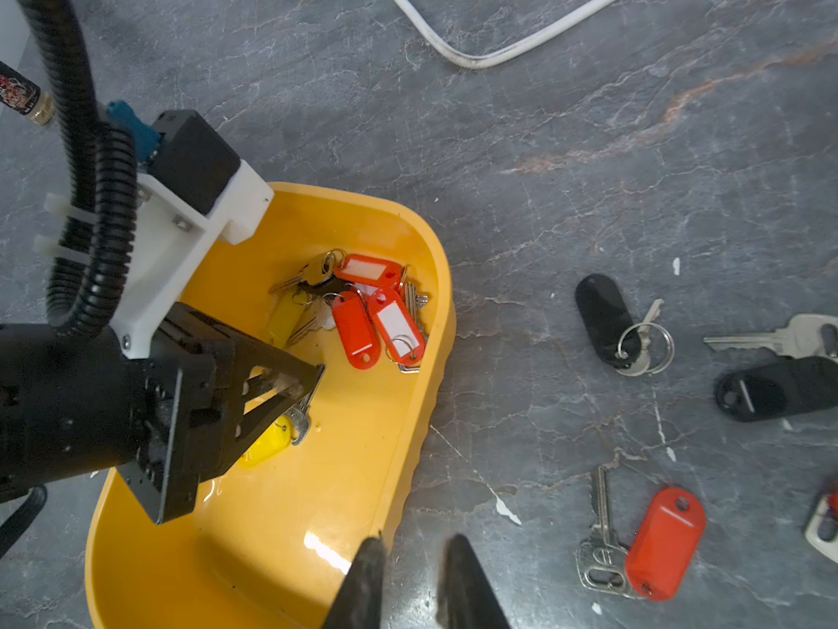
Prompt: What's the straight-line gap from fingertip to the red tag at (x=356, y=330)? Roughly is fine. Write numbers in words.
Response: Sixteen centimetres

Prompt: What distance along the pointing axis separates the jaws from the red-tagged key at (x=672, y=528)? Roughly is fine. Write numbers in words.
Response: Six centimetres

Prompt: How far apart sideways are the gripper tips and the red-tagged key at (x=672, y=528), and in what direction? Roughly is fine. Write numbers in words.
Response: Right: twelve centimetres

